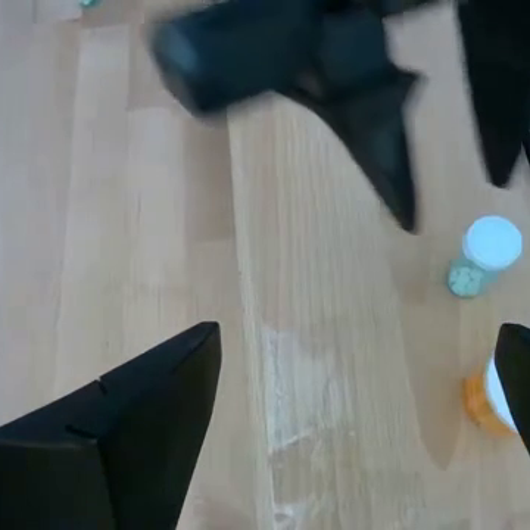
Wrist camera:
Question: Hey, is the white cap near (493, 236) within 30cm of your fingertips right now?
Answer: Yes

